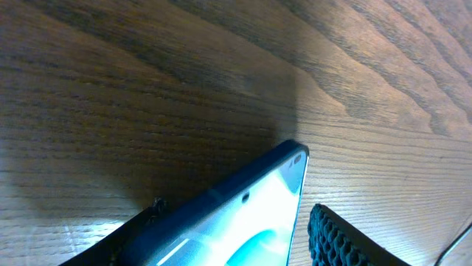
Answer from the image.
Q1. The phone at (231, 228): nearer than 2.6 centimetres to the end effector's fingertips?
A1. yes

